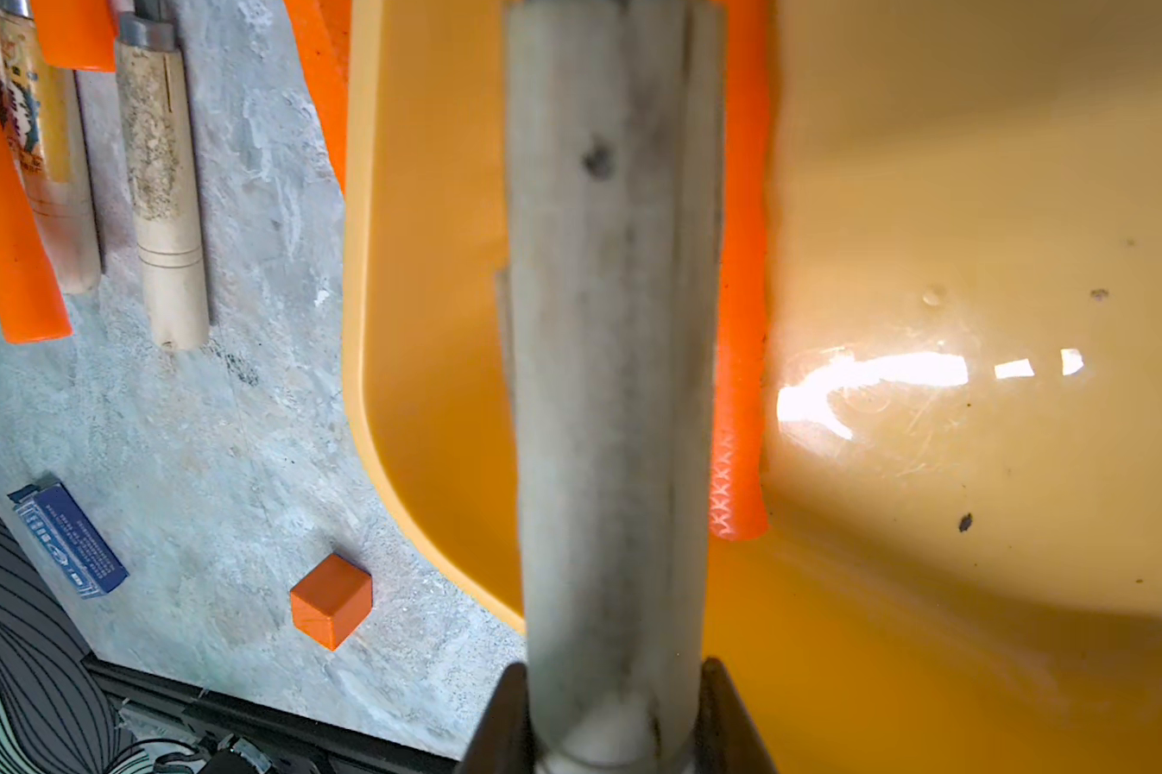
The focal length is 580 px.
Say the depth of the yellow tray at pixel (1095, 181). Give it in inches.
5 inches
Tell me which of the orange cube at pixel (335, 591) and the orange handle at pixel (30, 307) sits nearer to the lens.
the orange handle
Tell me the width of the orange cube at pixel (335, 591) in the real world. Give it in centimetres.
4 centimetres
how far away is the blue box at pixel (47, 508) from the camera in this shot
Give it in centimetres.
45 centimetres
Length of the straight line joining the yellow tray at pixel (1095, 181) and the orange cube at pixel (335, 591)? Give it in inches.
14 inches
